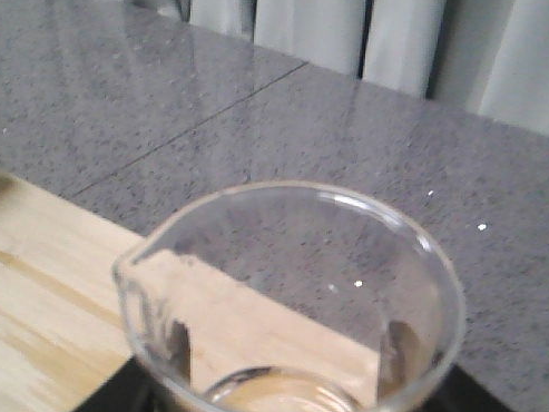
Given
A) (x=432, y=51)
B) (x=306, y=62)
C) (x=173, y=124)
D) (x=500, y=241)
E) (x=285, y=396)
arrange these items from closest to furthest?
(x=285, y=396) → (x=500, y=241) → (x=173, y=124) → (x=432, y=51) → (x=306, y=62)

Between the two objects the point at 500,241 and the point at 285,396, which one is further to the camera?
the point at 500,241

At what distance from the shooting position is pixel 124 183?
1.140 ft

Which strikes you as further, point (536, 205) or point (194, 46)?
point (194, 46)

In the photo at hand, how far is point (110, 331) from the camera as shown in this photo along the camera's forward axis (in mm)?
229

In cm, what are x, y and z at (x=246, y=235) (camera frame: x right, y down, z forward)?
(-0.5, 0.6, 10.2)

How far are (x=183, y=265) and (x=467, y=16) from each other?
0.437 m

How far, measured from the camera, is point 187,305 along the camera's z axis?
0.102 meters

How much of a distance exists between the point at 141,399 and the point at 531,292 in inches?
10.49

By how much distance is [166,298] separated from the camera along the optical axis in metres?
0.095

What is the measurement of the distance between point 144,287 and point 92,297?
166mm

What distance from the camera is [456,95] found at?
0.491 metres

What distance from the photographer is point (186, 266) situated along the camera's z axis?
0.098 meters

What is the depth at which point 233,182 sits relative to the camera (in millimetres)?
359

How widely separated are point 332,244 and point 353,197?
1.1 centimetres

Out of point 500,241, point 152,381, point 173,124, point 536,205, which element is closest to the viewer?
point 152,381

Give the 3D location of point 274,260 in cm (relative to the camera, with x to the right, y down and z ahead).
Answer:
(0.0, 1.1, 10.9)

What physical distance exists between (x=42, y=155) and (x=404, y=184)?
0.794ft

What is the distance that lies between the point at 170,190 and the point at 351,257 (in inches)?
10.11

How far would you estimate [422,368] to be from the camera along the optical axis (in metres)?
0.090

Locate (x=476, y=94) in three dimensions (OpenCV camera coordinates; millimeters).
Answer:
(177, -98, 478)

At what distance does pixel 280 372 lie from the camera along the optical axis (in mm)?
128

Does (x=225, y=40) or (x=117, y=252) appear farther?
(x=225, y=40)
